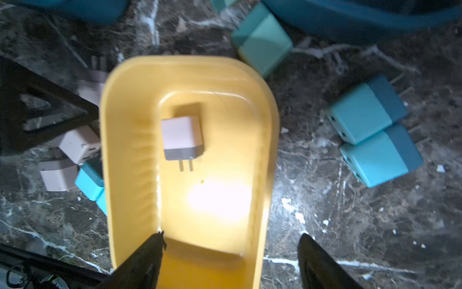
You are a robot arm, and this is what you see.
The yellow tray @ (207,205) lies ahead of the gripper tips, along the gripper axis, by 3.9 in.
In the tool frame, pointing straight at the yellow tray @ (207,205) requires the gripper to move down.
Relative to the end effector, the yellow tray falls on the left.
